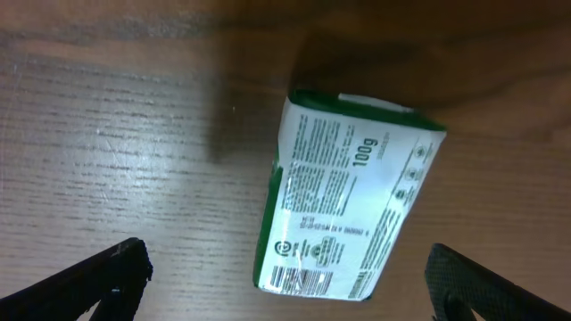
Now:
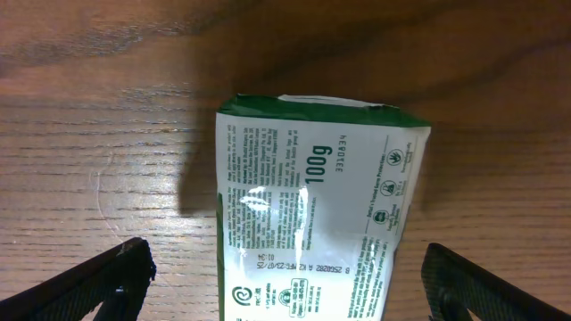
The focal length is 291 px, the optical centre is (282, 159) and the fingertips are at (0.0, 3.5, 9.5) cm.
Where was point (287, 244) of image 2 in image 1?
[326, 211]
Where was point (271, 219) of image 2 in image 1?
[319, 190]
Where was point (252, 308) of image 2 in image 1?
[289, 258]
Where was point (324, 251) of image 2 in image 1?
[353, 217]
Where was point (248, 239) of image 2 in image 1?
[298, 204]
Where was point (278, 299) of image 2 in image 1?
[310, 252]
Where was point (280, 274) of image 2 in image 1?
[316, 233]
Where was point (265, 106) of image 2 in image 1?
[331, 103]
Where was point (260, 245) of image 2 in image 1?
[306, 210]
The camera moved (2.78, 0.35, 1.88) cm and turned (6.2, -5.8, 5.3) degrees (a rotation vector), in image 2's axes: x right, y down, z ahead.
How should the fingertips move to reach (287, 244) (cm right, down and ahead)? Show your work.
Match in image 1: (326, 211)
Lens distortion: small
Without the rotation = (326, 211) rotated by (-6.2, 5.8, -5.3) degrees = (365, 240)
Shift in x = 365 − 287 = 78 px
Pixels from centre = 365 − 282 = 83 px
Depth = (focal length × move right − pixels from centre × move ahead) / shift = (291 × 2.78 − 83 × 1.88) / 78 = (808.98 − 156.04) / 78 = 652.94 / 78 = 8.4 cm
Right of the camera = (x − centre x) × depth / focal length = (287 − 282) × 8.4 / 291 = 0.1 cm
Down from the camera = (y − centre y) × depth / focal length = (244 − 159) × 8.4 / 291 = 2.5 cm
From the fingertips = (right, down, depth) − fingertips = (0.1, 2.5, 8.4) − (0.0, 3.5, 9.5) = (0.1, -1.0, -1.1) cm
Between the fingers? maybe
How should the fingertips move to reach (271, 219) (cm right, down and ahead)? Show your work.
Match in image 1: (319, 190)
Lens distortion: small
Without the rotation = (319, 190) rotated by (-6.2, 5.8, -5.3) degrees = (355, 218)
Shift in x = 355 − 271 = 84 px
Pixels from centre = 355 − 282 = 73 px
Depth = (focal length × move right − pixels from centre × move ahead) / shift = (291 × 2.78 − 73 × 1.88) / 84 = (808.98 − 137.24) / 84 = 671.74 / 84 = 8.0 cm
Right of the camera = (x − centre x) × depth / focal length = (271 − 282) × 8.0 / 291 = -0.3 cm
Down from the camera = (y − centre y) × depth / focal length = (219 − 159) × 8.0 / 291 = 1.6 cm
From the fingertips = (right, down, depth) − fingertips = (-0.3, 1.6, 8.0) − (0.0, 3.5, 9.5) = (-0.3, -1.9, -1.5) cm
Between the fingers? no
